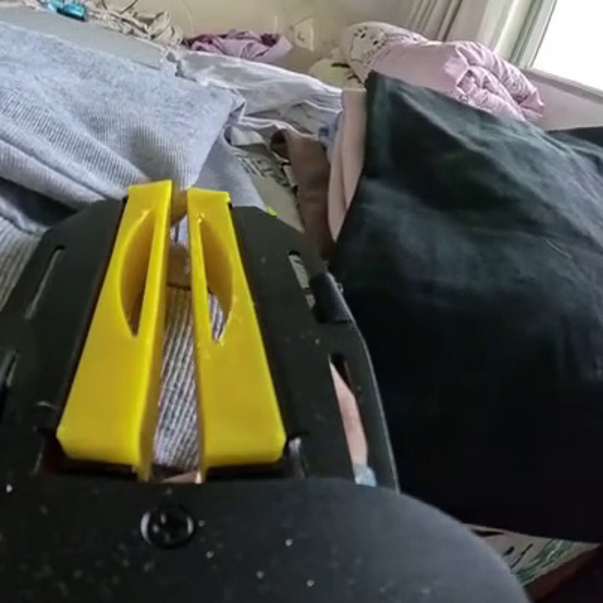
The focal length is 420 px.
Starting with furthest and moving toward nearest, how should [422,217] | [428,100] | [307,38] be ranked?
[307,38], [428,100], [422,217]

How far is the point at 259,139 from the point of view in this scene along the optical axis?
0.485 metres

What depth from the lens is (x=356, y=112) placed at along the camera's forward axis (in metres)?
0.387

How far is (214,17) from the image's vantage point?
205.0cm

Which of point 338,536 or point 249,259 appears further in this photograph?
point 249,259

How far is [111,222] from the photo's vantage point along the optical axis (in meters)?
0.092

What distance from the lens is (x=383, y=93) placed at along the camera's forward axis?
0.376 m

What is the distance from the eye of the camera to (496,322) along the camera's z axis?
0.195 metres

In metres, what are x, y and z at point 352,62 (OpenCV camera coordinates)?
(0.284, -1.056, 1.735)

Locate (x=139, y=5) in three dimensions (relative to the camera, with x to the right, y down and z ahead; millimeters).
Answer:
(-836, -1651, 1832)

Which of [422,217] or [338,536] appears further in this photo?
[422,217]

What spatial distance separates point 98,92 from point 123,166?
12.0cm

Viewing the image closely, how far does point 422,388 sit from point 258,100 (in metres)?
0.447

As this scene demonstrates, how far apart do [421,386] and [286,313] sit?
0.125 m

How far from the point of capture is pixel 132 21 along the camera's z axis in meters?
1.534

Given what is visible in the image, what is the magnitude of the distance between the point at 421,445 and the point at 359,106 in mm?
327

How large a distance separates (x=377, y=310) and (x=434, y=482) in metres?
0.082

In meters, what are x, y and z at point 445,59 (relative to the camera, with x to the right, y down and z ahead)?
(0.514, -0.740, 1.216)

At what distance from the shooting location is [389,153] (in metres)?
0.314

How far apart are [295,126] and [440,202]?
337 mm

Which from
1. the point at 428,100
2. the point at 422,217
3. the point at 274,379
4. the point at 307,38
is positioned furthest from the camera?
the point at 307,38

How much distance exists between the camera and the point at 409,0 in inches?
91.47
